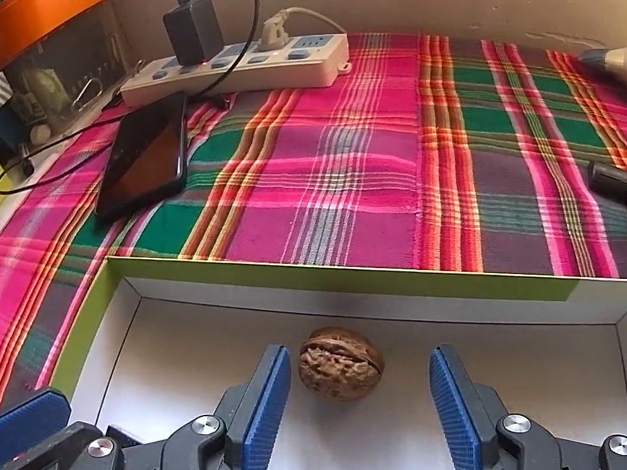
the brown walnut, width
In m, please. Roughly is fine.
About 0.03 m, judging by the image.
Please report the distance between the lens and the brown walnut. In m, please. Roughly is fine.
Close to 0.12 m.
